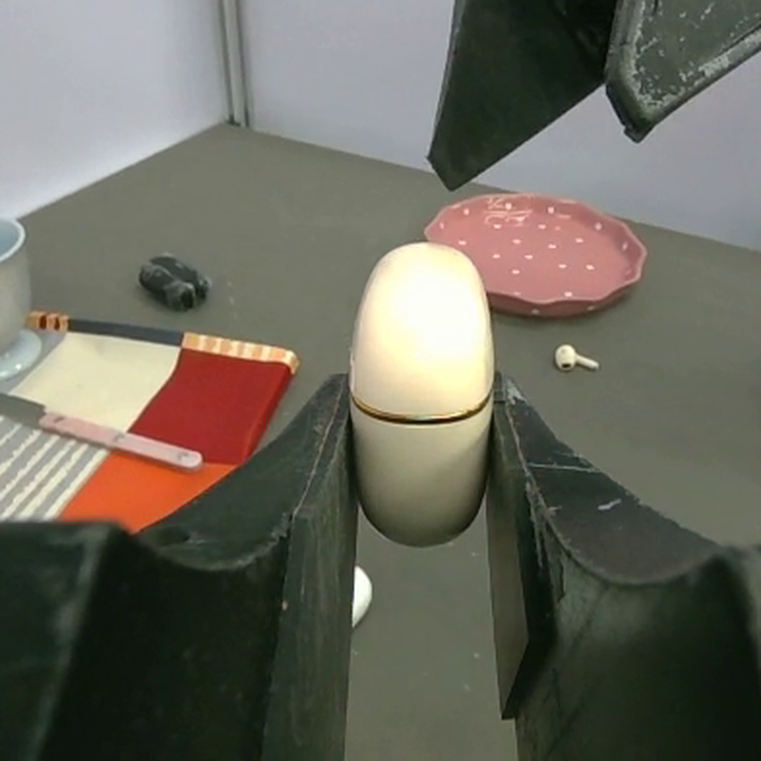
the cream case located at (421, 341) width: 2.1 centimetres
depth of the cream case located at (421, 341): 11.0 centimetres
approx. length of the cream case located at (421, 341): 5.0 centimetres
